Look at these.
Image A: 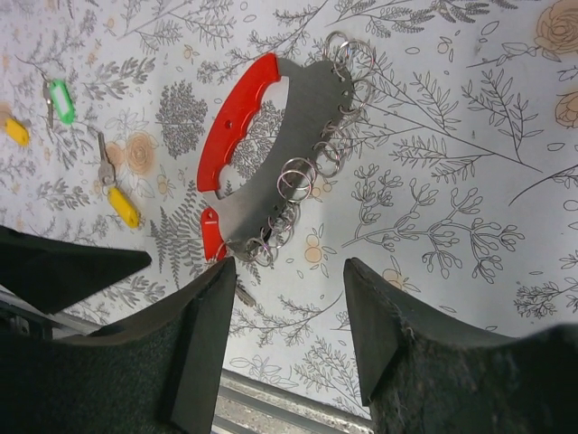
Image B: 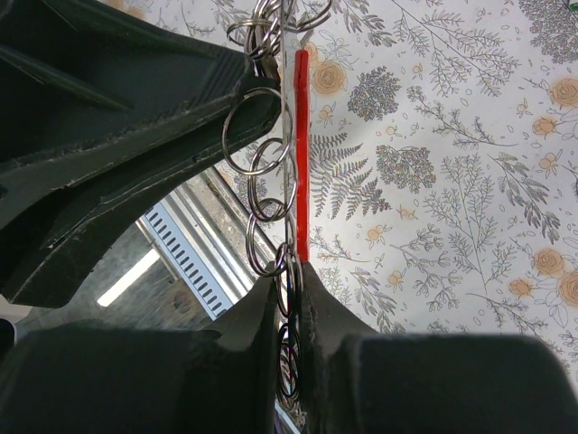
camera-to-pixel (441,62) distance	39.0 centimetres
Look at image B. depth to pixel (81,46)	11.0 centimetres
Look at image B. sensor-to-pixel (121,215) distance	12.7 centimetres
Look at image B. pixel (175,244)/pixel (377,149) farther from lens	Pixel (175,244)
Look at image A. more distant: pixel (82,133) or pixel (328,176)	Pixel (82,133)
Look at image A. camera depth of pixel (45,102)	39.6 centimetres
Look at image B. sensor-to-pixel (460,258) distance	39.8 centimetres
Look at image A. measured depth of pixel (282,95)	24.9 centimetres
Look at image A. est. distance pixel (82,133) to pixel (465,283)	38.1 centimetres
